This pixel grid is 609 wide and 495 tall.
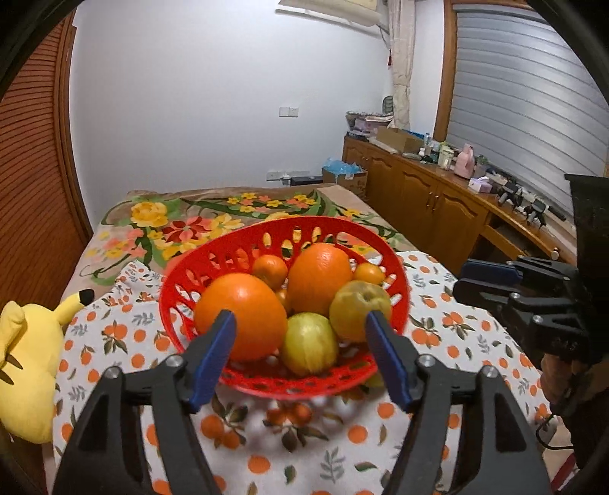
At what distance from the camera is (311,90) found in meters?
1.71

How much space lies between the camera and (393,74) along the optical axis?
1.52m

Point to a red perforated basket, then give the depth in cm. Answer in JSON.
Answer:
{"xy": [244, 244], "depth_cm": 30.2}

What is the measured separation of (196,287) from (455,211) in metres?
1.42

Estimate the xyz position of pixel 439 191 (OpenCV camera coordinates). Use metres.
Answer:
(0.864, -0.385, 1.253)

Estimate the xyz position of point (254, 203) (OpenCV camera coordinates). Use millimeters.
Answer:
(-247, -257, 1185)

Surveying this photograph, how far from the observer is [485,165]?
113.2cm

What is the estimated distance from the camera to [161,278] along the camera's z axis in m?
0.66

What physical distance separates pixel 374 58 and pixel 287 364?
2.57 meters

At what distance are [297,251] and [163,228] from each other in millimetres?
884

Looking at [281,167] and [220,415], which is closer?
[220,415]

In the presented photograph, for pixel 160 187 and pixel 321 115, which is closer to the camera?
pixel 160 187

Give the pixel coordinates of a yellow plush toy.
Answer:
[27, 366]

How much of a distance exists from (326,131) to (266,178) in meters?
0.73

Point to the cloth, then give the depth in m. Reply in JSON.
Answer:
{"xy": [343, 438], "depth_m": 0.173}

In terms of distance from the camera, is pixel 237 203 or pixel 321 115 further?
pixel 321 115

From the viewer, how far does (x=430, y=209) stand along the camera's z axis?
1.34 m

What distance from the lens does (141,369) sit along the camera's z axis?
0.20 meters

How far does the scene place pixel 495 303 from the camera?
0.11m

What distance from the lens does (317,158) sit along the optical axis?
84.89 inches
